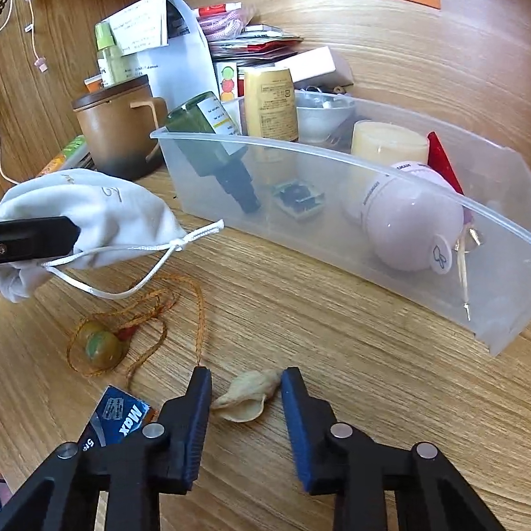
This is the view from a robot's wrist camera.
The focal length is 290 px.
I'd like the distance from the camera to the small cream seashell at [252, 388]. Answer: 11.5 centimetres
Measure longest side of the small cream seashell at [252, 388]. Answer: 3.1 centimetres
